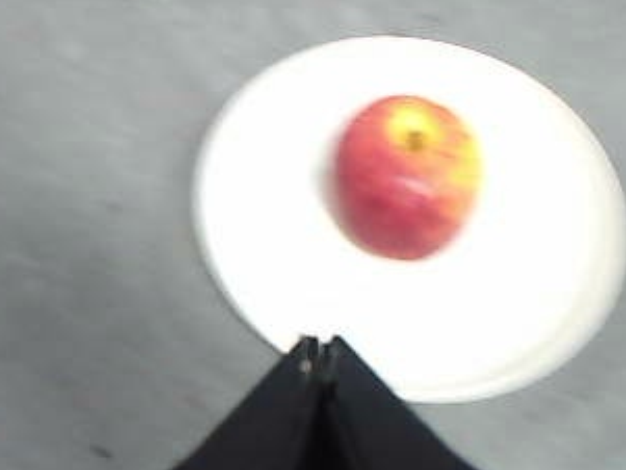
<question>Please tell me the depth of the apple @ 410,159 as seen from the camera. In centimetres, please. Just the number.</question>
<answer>43.3</answer>
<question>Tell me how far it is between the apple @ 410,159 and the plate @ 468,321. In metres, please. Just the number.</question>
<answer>0.082</answer>
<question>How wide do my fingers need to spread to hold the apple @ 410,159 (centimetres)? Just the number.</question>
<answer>6.7</answer>
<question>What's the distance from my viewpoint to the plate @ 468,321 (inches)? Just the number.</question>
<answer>17.4</answer>
